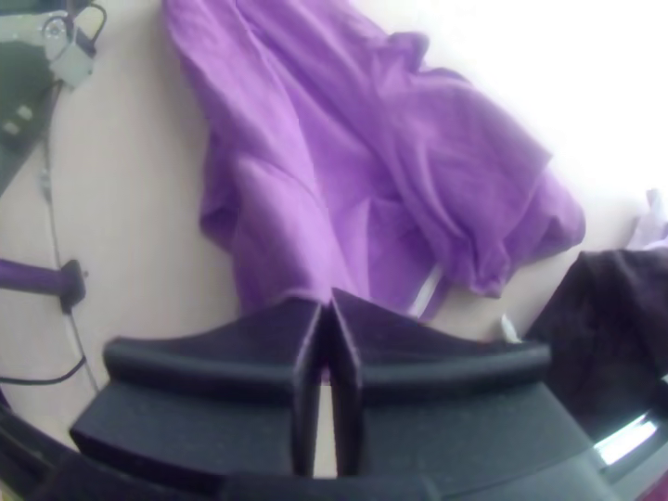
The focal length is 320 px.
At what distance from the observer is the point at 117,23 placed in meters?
0.326

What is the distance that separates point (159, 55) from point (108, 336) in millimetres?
328

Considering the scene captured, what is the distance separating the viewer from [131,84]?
29.1 centimetres

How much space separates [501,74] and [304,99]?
191 millimetres

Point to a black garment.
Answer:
(624, 321)

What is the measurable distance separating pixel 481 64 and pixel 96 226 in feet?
1.384

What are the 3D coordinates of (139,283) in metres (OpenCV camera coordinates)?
(-0.176, 0.035, 0.251)

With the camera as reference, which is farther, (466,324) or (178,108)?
(178,108)

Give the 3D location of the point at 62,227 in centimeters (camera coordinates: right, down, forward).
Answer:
(-32.0, -1.5, 27.5)

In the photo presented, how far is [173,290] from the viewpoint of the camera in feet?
0.807

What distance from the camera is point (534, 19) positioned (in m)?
0.244

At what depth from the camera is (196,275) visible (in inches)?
9.65

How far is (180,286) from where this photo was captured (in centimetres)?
24.6

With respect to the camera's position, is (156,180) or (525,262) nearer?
(525,262)

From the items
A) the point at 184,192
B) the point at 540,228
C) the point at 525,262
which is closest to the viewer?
the point at 540,228

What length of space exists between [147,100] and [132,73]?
0.235ft

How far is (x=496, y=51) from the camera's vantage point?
0.243 meters

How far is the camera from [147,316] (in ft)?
0.806
